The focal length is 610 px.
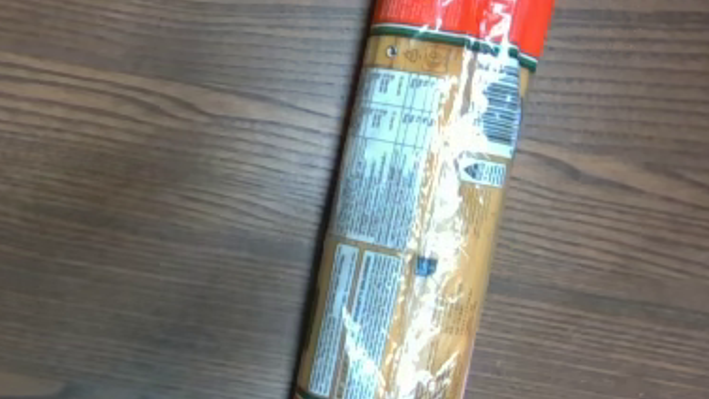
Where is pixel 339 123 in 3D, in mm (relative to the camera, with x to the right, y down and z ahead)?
(-9, -39, 317)

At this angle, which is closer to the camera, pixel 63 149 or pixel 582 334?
pixel 63 149

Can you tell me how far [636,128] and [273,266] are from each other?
8.09 inches

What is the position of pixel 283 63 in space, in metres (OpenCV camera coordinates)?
(-0.037, -0.069, 0.310)

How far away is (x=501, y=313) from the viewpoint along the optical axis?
0.338 metres

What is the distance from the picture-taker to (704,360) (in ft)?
1.180

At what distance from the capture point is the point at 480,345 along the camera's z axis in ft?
1.108

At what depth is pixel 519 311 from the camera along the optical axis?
0.340 m

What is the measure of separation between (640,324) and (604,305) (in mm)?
24

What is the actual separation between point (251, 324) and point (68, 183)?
0.119 metres

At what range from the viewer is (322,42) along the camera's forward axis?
0.313 metres

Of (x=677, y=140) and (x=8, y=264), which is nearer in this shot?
(x=8, y=264)

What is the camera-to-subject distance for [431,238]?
0.948 ft

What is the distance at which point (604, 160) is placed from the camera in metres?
0.342

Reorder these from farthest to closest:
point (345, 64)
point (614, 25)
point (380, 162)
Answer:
1. point (614, 25)
2. point (345, 64)
3. point (380, 162)

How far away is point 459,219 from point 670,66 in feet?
0.494

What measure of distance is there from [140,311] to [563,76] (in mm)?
253

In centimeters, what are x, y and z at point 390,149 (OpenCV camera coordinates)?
(1.6, -2.3, 28.8)

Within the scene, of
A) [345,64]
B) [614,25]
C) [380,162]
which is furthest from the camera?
[614,25]

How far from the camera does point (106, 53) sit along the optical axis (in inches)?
11.63

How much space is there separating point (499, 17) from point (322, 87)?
89 millimetres

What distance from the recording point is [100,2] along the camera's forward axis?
0.293 m
